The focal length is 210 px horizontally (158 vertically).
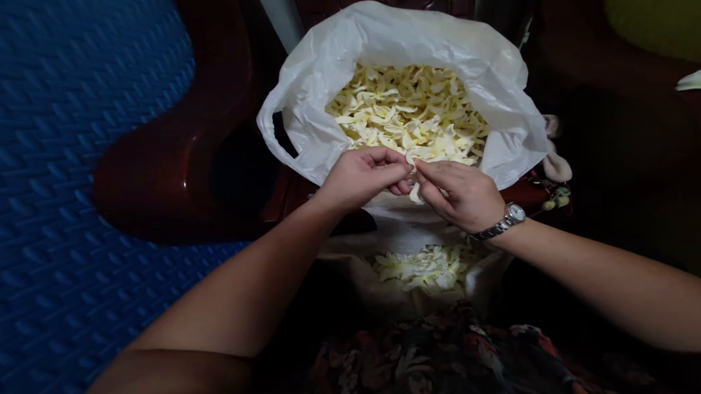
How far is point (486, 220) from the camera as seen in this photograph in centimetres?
19.8

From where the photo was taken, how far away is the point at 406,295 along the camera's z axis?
45.8 centimetres

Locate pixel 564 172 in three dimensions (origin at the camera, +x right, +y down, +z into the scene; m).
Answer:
(0.397, -0.060, 0.328)

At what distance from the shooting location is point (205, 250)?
478mm

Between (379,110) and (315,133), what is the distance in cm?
17.2

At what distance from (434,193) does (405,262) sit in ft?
1.186

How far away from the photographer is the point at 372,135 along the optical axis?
0.457 meters

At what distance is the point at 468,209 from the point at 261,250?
21.6 cm

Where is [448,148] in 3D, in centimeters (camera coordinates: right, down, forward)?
(20.2, -13.4, 41.1)

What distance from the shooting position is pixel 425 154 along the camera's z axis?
1.383ft

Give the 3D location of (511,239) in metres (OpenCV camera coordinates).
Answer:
(0.169, 0.061, 0.199)

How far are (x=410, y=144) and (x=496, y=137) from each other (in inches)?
6.89

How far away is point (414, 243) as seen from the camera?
0.451 metres

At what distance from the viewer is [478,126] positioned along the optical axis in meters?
0.443

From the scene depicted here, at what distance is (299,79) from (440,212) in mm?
381

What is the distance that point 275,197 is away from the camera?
1.700ft

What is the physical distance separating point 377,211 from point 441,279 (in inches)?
10.06

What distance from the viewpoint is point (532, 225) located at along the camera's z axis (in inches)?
7.80
